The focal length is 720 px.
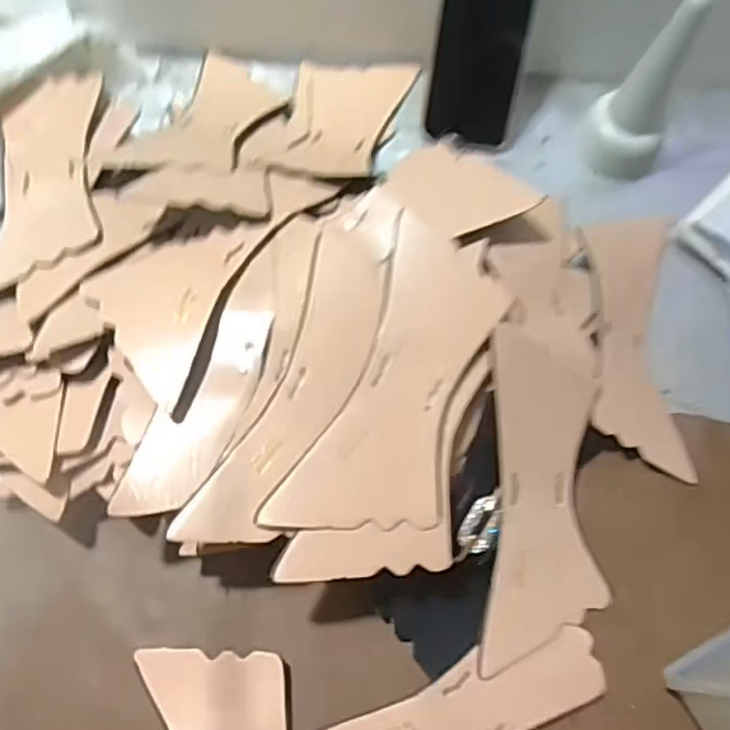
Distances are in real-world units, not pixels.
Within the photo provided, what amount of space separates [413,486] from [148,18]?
0.486m

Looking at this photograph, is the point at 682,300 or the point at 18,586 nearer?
the point at 18,586

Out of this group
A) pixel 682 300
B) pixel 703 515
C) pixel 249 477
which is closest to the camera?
pixel 249 477

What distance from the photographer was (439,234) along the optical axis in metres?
0.481

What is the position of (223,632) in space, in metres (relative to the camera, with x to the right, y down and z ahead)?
(-0.094, 0.177, 0.466)

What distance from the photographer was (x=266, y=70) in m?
0.659

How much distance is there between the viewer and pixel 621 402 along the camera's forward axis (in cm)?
51.6

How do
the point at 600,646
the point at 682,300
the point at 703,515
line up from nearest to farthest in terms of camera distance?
the point at 600,646 < the point at 703,515 < the point at 682,300

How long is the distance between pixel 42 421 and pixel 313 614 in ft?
0.716

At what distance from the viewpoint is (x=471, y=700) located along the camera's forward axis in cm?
45.2

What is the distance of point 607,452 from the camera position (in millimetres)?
527

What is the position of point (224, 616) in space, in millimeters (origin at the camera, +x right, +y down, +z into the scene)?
(-94, 168, 470)

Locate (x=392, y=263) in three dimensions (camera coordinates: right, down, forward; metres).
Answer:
(0.018, -0.067, 0.479)

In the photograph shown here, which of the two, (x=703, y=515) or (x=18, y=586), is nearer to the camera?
(x=18, y=586)

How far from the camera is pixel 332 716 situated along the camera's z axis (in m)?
0.451

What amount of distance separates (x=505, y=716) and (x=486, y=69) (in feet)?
1.596

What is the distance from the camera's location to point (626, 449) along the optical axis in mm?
522

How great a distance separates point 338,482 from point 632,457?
22.7 centimetres

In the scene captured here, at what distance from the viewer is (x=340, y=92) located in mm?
642

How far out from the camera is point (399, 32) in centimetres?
65.1

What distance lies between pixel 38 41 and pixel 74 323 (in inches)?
10.25

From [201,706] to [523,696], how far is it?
205 millimetres

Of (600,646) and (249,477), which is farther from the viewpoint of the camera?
(600,646)
